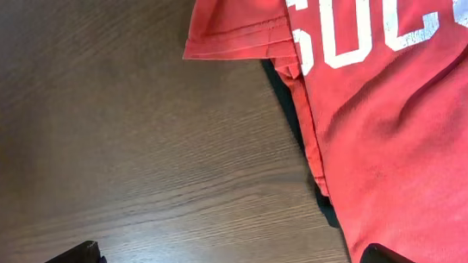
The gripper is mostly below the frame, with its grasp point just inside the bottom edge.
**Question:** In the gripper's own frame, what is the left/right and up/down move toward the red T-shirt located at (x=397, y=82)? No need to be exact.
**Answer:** Right 10 cm; up 4 cm

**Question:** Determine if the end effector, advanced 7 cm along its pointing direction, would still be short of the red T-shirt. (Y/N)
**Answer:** Y

